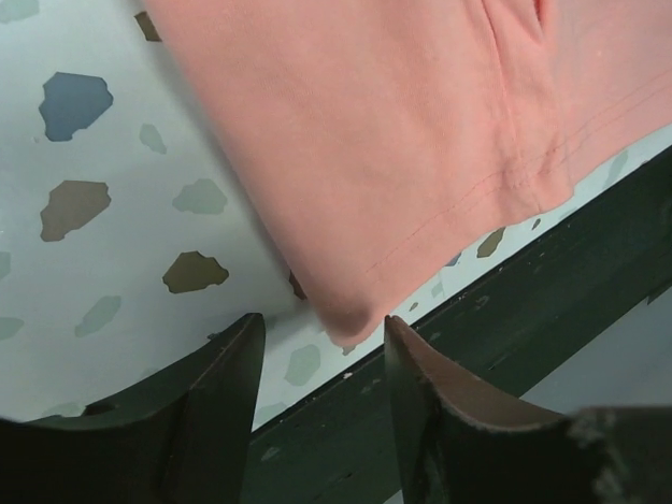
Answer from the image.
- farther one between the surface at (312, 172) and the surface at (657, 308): the surface at (657, 308)
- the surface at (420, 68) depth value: 13.1 cm
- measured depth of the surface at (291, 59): 11.2 cm
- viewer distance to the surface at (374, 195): 14.2 cm
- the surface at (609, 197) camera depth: 22.0 cm
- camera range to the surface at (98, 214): 11.3 cm
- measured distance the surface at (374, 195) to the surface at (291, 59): 5.0 cm
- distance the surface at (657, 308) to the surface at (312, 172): 31.6 cm
